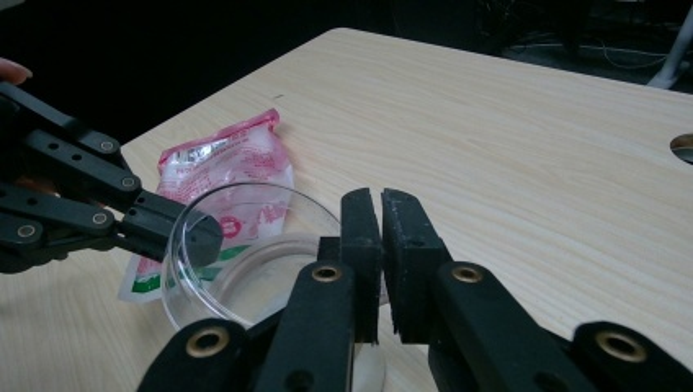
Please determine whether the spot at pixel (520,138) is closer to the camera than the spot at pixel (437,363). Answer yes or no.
No.
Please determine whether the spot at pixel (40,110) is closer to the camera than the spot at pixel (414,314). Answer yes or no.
No.
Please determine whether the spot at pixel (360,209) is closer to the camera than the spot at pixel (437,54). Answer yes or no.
Yes.
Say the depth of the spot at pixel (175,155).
Around 15.1 inches.
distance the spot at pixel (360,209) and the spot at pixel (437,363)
Around 1.6 inches.
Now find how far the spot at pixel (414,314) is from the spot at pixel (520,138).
Around 12.7 inches.
